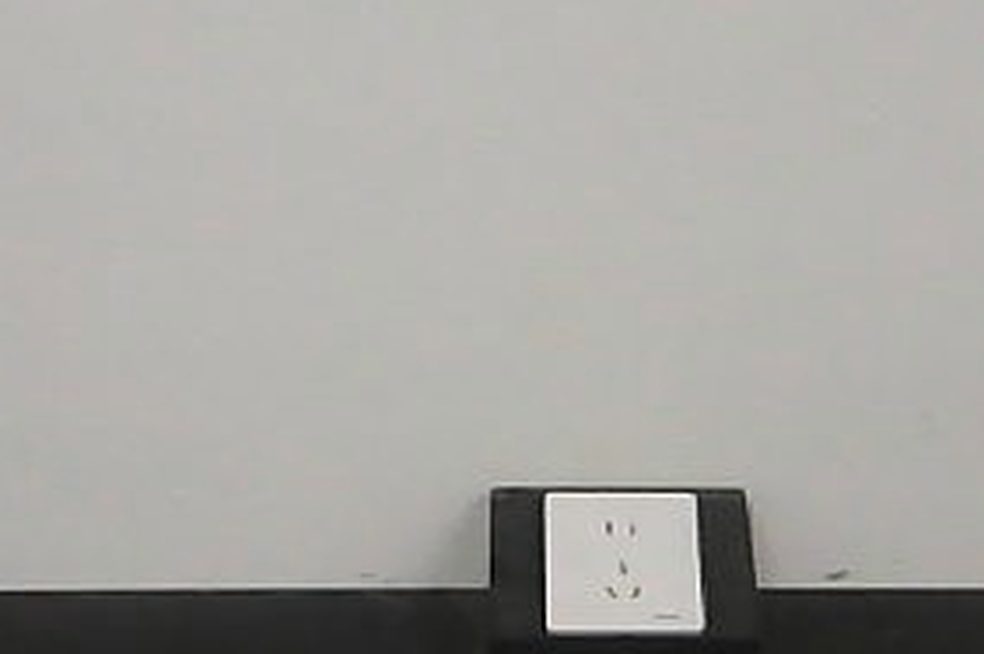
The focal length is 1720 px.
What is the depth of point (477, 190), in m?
0.912
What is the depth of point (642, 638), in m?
0.921
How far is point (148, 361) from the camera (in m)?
0.948
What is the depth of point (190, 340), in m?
0.943
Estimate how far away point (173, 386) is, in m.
0.957
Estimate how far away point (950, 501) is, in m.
0.989
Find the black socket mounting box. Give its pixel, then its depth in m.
(520, 638), 0.925 m
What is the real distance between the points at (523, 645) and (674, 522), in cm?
10.8
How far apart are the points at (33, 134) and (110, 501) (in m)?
0.215
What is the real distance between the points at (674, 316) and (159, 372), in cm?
28.5
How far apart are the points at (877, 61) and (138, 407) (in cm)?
44.0
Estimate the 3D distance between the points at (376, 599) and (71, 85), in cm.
33.6
